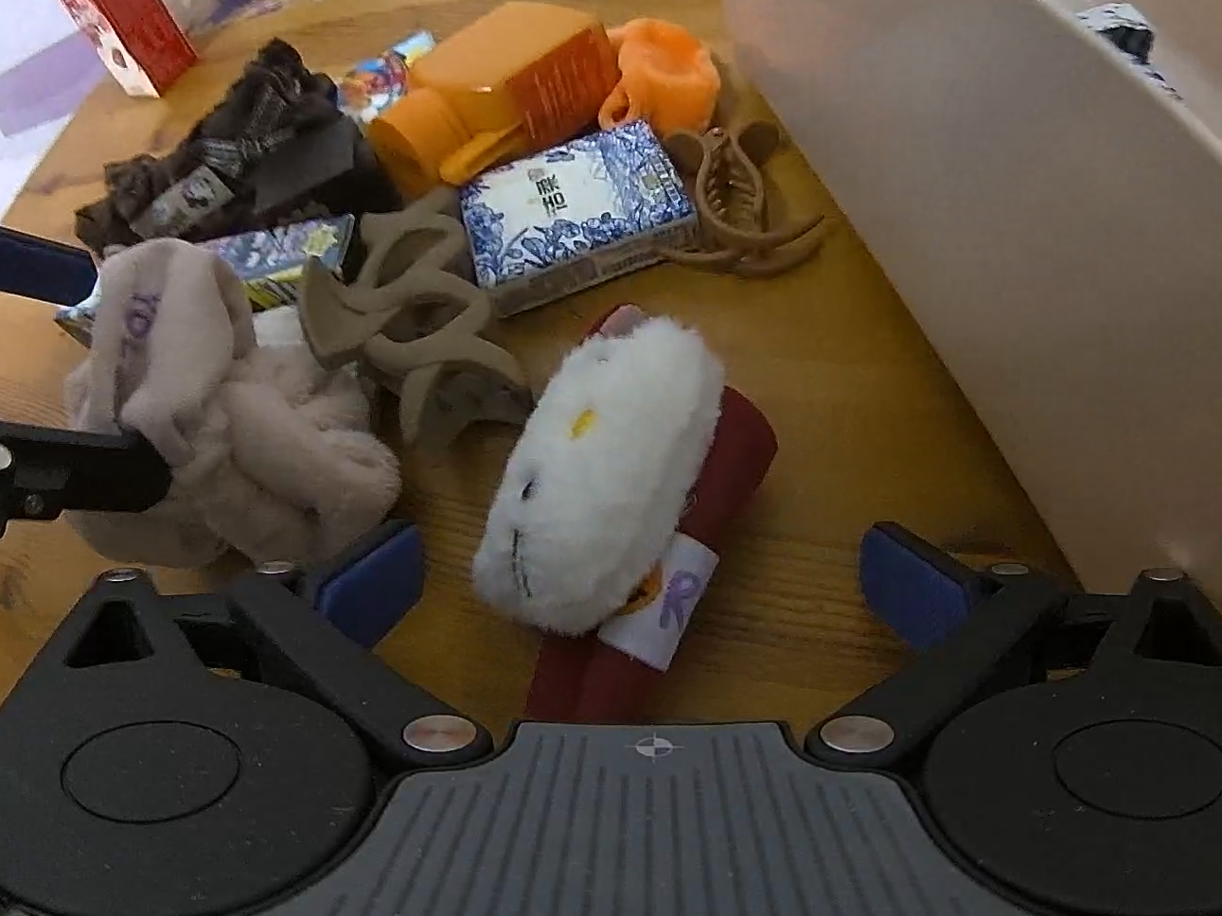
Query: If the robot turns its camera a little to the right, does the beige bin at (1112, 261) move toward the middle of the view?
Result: yes
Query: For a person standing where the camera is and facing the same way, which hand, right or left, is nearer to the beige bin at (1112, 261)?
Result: right
